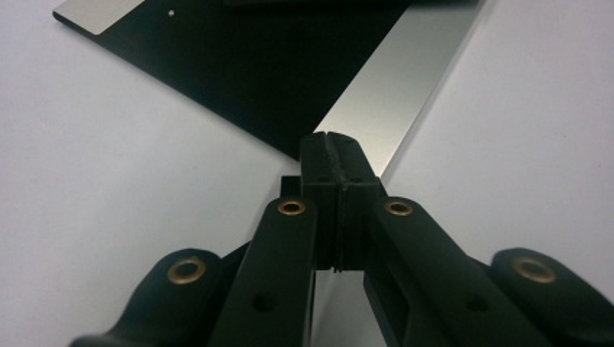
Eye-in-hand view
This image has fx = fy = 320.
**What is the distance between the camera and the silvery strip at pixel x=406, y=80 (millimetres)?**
135 millimetres.

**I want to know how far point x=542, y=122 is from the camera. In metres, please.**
0.128 metres.

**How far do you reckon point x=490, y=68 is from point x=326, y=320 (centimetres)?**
12.7 centimetres.

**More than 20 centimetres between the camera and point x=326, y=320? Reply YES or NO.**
NO.

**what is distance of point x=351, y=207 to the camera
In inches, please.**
3.1 inches.

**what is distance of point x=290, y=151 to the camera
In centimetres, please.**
10.8 centimetres.

